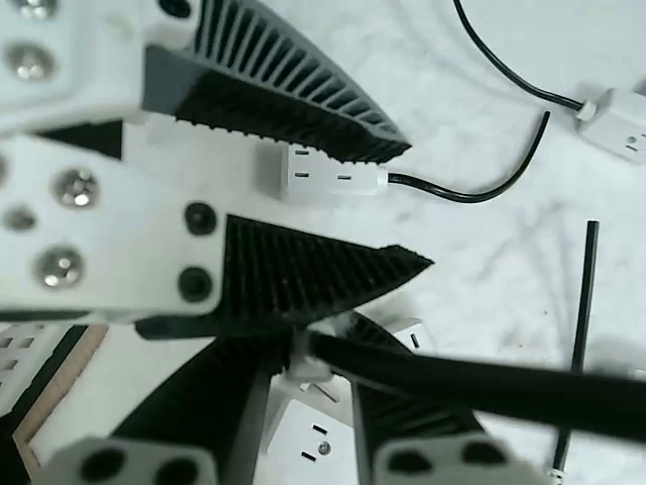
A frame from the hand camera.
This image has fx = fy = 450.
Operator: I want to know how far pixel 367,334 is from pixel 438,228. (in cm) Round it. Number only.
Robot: 14
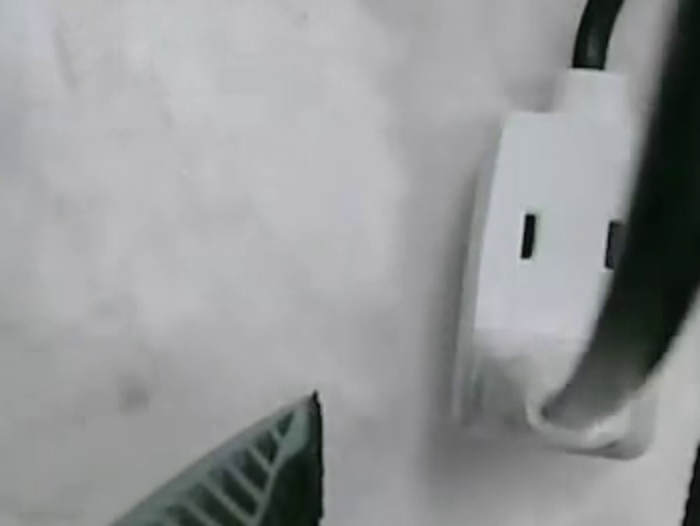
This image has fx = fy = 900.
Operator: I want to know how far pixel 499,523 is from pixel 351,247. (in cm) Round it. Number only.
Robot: 5
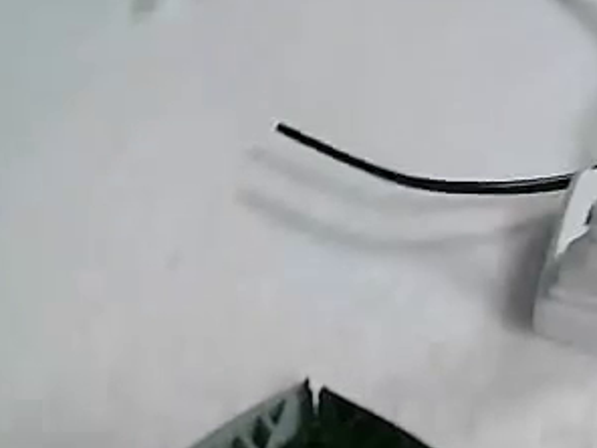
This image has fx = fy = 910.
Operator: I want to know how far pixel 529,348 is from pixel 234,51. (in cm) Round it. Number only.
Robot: 16
